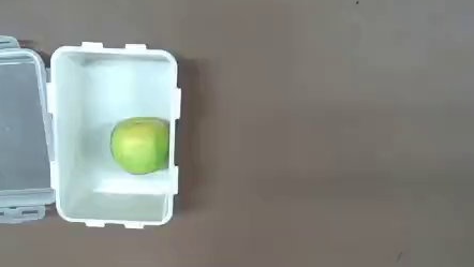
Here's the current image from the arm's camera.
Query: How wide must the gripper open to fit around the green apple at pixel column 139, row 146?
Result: 7.3 centimetres
